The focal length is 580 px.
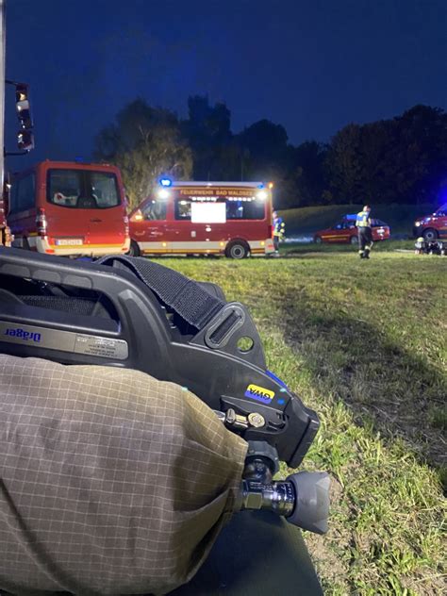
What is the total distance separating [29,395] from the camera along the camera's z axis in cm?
125

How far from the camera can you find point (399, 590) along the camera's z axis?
182 cm

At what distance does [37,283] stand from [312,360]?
2755 mm

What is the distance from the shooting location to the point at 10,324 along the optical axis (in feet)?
4.92

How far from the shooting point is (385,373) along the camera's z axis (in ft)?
12.7

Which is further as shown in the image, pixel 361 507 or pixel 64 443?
pixel 361 507

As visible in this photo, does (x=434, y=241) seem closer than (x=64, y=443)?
No

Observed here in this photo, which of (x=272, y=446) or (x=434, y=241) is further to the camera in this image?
(x=434, y=241)

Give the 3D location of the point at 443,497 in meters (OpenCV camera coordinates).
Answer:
(0.89, 0.81, 2.33)

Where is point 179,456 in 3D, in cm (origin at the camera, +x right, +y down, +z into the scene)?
(-9, 34, 124)

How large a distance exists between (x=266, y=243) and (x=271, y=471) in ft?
65.7

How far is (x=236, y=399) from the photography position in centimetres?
167

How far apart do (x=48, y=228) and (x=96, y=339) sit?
1343 centimetres

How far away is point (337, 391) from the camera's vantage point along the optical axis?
350cm

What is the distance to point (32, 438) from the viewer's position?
1.20 m

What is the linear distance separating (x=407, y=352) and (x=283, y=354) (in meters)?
0.96

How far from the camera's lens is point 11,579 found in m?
1.20

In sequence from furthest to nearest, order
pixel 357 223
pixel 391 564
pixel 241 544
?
pixel 357 223
pixel 391 564
pixel 241 544

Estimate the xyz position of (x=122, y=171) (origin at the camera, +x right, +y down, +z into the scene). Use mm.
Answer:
(-7381, -9235, 41969)

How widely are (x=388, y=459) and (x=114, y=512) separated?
1741mm

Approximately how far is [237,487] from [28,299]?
0.79 metres

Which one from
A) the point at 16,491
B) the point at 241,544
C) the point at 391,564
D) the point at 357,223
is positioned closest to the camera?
the point at 16,491

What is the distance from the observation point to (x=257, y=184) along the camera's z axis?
2205 cm
